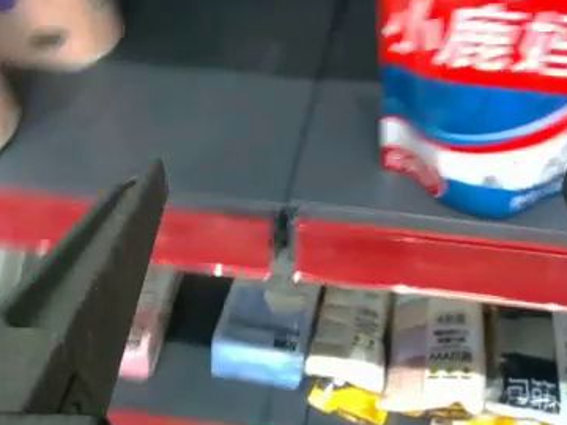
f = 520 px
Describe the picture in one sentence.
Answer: A blurry close-up shows dark shelves with red edges, a red, white and blue package on the upper one, several small packages below, and a dark gripper part at the left.
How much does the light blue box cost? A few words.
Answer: Can't tell from the photo.
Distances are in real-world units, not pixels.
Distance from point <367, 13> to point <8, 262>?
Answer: approximately 22.1 inches
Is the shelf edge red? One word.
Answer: Yes
